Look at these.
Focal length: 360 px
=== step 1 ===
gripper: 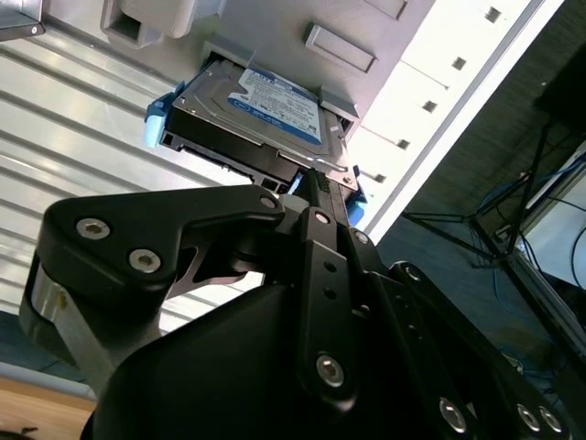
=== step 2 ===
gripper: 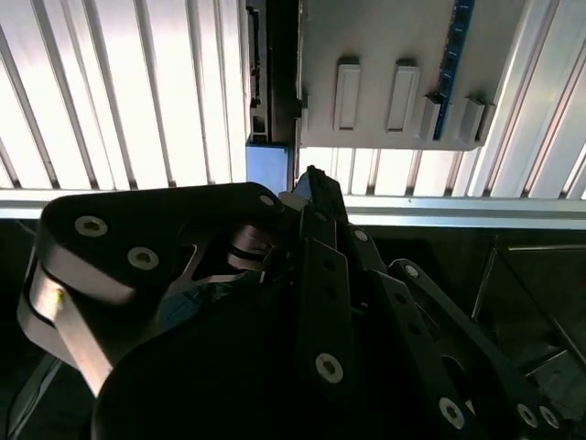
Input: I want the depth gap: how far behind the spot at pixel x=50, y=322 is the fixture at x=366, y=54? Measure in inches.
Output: 8.0 inches.
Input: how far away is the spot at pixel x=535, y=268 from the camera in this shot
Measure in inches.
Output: 48.3 inches.
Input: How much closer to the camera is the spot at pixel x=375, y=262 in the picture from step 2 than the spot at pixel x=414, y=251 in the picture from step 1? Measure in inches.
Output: 50.9 inches.
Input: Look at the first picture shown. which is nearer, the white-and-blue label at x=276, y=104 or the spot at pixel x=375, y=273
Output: The spot at pixel x=375, y=273.
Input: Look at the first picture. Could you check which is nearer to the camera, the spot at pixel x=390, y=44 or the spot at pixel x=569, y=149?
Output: The spot at pixel x=390, y=44.
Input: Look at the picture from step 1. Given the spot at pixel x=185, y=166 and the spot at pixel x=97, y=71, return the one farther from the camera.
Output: The spot at pixel x=185, y=166.
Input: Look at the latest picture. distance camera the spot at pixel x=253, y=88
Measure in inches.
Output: 6.4 inches.
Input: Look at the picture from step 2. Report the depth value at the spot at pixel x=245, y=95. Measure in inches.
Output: 12.5 inches.
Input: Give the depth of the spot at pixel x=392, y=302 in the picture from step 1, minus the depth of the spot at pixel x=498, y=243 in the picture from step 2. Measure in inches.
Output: -44.0 inches.
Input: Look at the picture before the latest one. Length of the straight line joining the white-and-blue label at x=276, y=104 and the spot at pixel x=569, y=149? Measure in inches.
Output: 51.3 inches.
